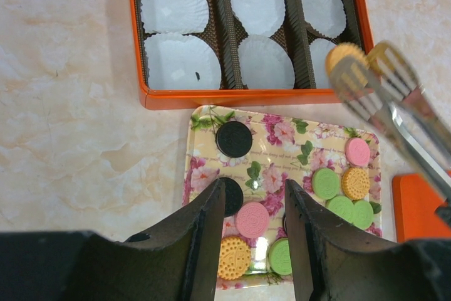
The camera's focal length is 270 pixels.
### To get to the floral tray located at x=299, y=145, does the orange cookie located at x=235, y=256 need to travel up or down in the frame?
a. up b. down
a

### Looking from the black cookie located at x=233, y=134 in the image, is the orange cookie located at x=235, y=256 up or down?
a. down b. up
a

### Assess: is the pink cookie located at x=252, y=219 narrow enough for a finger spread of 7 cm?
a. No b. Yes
b

